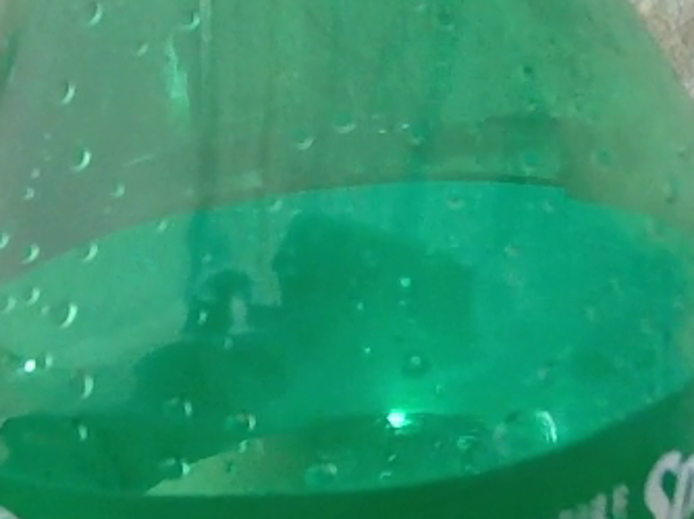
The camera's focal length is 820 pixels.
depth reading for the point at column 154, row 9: 6.0 cm
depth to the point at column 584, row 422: 4.8 cm
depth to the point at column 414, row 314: 5.1 cm
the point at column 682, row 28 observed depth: 8.0 cm
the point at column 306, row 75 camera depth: 5.9 cm
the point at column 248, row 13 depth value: 6.0 cm
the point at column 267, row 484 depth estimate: 4.6 cm
